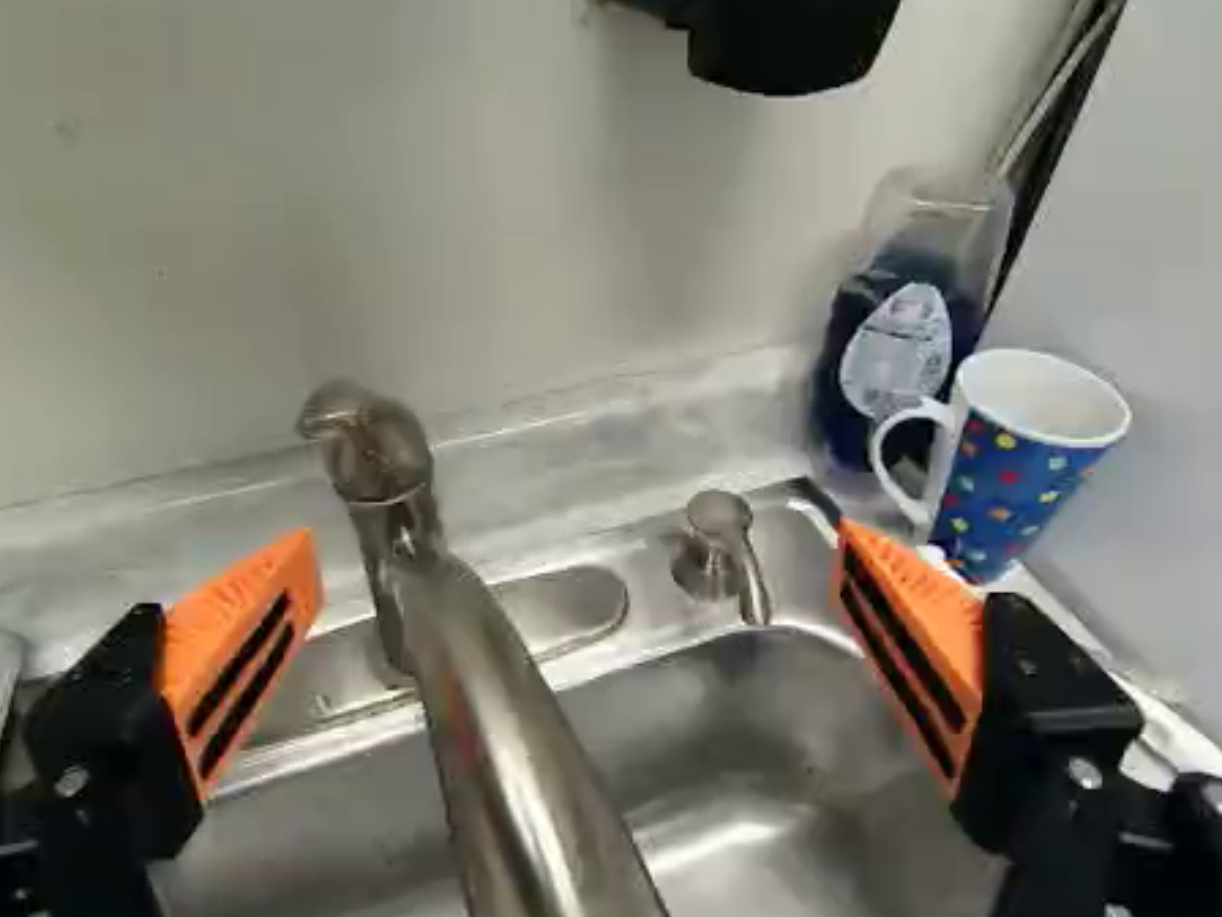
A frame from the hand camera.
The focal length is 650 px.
Operator: Which image direction, right or left, takes a centred tool away from the mug?
Robot: left
Operator: If the mug is struck on the side facing toward the faucet, which way does it get knocked from the camera's view, left or right?
Robot: right
Operator: Which direction should the mug be pushed, away from the camera or toward the camera, so it ends up the same distance from the lens as the faucet?
Robot: toward the camera
